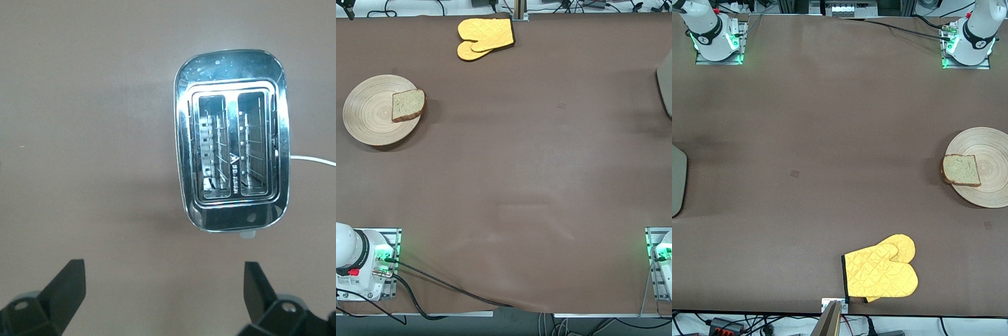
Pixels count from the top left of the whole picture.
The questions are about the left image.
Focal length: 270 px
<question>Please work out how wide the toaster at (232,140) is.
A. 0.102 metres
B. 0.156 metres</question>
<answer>B</answer>
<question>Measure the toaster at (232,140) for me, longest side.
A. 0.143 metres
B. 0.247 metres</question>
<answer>B</answer>
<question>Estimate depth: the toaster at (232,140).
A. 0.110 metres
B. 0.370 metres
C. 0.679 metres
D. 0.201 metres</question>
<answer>B</answer>
